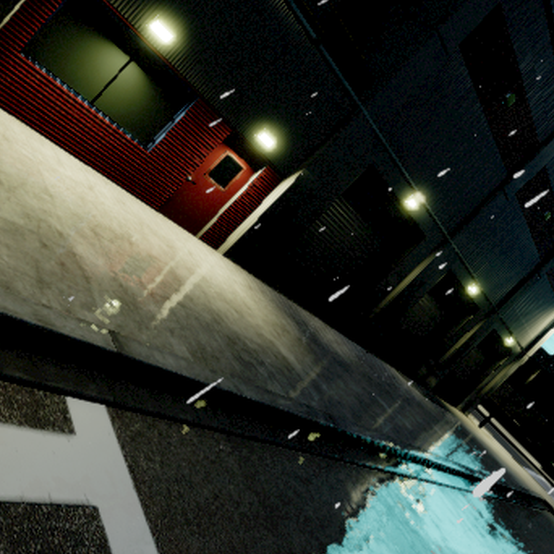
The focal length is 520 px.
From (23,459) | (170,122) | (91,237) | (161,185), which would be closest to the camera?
(23,459)

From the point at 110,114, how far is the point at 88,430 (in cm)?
670

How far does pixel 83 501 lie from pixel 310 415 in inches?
195

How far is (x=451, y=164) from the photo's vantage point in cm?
1602

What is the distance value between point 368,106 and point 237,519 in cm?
984

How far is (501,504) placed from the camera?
18383 millimetres

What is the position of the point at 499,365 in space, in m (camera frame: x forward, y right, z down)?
(30.88, 12.21, 4.59)

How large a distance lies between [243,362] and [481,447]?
67.0 feet

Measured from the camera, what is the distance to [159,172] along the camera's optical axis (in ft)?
34.4

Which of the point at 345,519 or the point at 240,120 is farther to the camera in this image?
the point at 240,120

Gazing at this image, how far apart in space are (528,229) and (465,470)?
34.9ft

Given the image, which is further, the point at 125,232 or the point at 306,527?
the point at 125,232

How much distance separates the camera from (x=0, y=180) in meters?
5.79

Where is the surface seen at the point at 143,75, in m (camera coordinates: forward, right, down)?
(9.04, -2.49, -3.77)

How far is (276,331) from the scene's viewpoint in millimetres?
11018

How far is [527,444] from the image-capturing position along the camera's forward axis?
209 feet

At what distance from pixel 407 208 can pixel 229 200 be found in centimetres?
655

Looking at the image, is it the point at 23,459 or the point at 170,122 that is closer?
the point at 23,459

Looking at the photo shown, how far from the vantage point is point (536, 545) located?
17.6 meters

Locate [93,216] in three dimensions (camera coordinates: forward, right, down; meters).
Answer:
(7.43, -2.73, -0.92)

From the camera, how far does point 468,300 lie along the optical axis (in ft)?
79.5

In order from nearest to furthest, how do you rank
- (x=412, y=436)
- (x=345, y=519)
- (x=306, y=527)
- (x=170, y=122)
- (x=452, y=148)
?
(x=306, y=527), (x=345, y=519), (x=170, y=122), (x=412, y=436), (x=452, y=148)

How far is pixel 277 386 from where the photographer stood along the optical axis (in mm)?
8235
